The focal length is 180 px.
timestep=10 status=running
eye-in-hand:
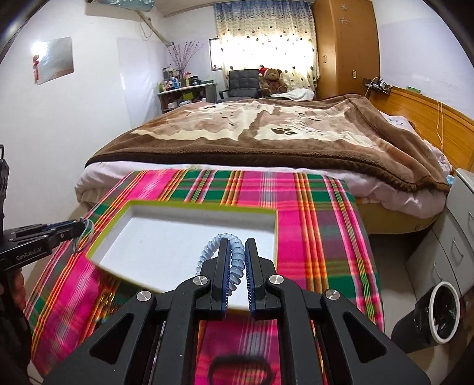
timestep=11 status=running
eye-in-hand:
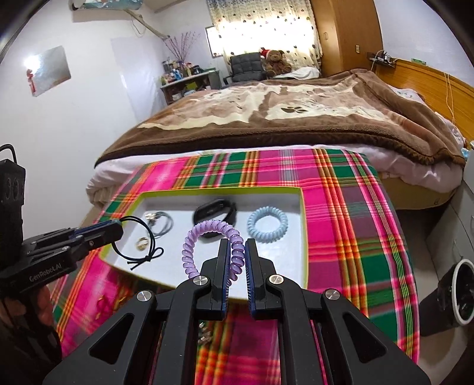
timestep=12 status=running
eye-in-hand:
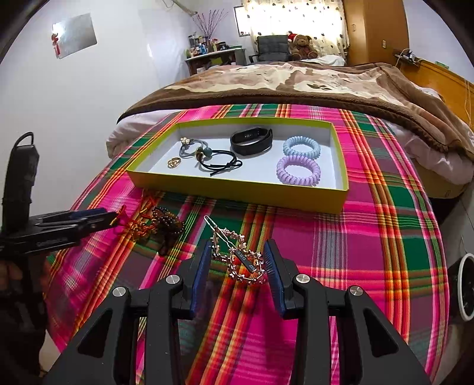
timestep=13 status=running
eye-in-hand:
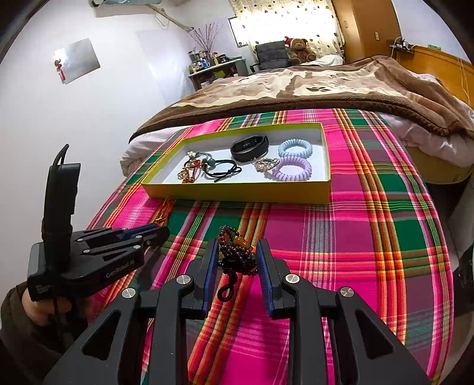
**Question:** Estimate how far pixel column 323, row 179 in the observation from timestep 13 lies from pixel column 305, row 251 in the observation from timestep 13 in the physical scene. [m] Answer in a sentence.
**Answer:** It comes to 0.101 metres.

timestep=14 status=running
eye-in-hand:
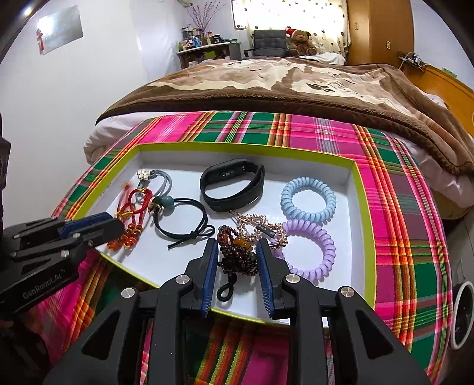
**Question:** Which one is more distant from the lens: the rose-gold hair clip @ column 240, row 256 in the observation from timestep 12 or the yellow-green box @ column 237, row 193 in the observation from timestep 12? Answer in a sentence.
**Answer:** The yellow-green box is more distant.

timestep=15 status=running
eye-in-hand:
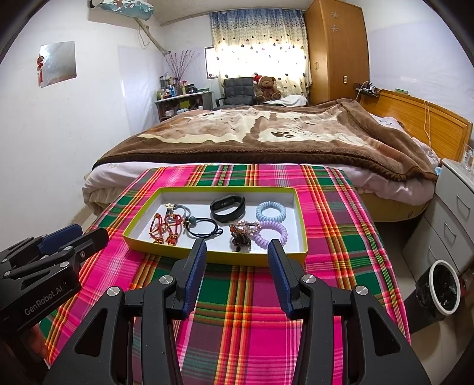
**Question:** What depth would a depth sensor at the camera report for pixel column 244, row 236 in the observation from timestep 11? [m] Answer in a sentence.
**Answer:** It's about 0.233 metres away.

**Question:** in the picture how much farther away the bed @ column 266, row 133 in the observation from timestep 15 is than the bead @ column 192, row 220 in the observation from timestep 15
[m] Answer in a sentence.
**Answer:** The gap is 0.624 metres.

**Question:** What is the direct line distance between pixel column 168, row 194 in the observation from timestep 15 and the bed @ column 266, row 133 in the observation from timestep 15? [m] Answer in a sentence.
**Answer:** That's roughly 0.724 metres.

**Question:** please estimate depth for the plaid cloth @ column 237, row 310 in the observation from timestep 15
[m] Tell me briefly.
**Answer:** 0.184 metres from the camera.

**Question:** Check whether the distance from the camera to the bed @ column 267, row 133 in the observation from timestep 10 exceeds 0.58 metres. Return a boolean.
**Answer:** true

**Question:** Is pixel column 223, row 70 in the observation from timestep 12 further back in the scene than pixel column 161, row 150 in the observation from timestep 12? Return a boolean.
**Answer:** true

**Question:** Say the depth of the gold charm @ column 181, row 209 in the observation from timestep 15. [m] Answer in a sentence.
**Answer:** The depth is 0.350 metres.

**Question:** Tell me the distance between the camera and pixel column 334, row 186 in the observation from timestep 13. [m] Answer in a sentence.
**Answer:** I'd say 0.195 metres.

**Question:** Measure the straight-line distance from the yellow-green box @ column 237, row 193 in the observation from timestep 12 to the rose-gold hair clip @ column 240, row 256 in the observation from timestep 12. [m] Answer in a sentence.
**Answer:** They're about 0.075 metres apart.

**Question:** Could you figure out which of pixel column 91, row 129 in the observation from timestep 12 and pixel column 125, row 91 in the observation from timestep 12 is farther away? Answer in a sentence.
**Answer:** Pixel column 125, row 91 in the observation from timestep 12, it's more distant.

